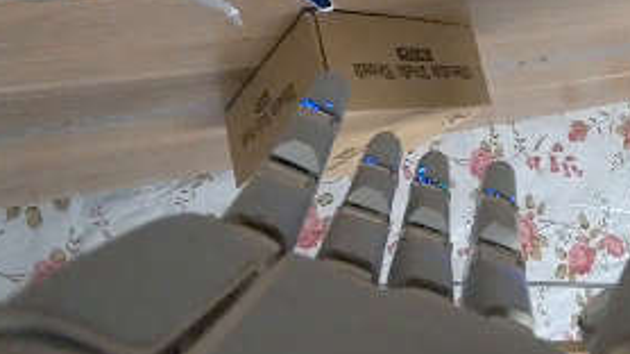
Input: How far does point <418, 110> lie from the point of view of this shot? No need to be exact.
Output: I'd estimate 35 centimeters.
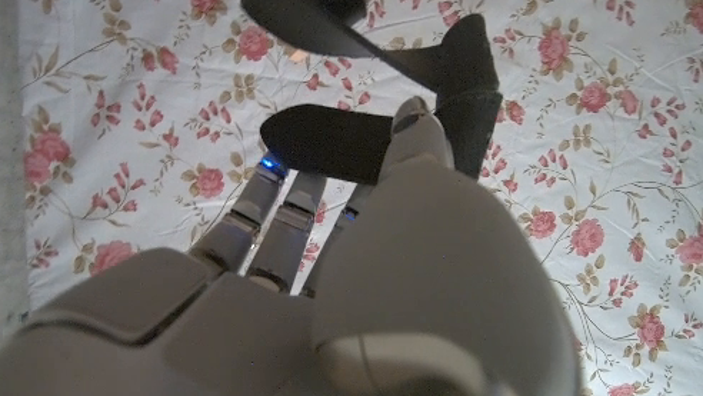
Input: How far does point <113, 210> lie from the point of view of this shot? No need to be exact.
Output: I'd estimate 51 centimeters.
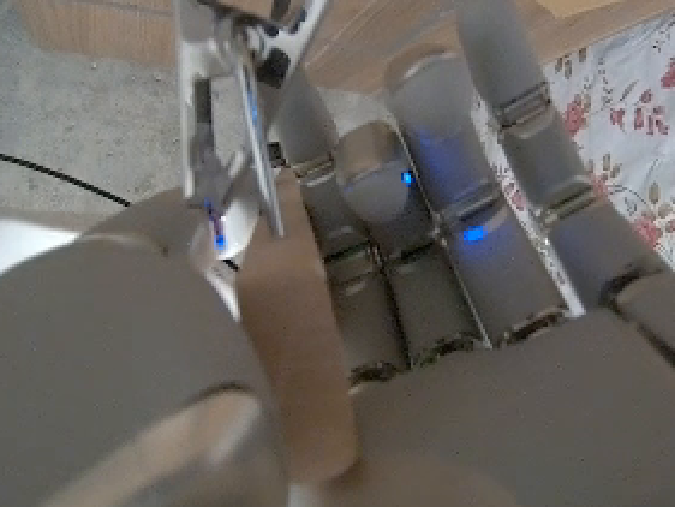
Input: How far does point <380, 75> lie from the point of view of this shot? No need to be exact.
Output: I'd estimate 91 centimeters.
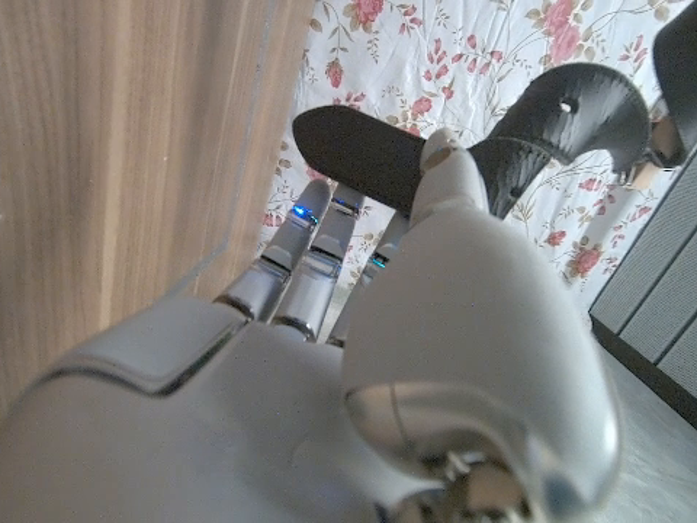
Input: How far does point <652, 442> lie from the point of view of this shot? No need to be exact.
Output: I'd estimate 90 centimeters.
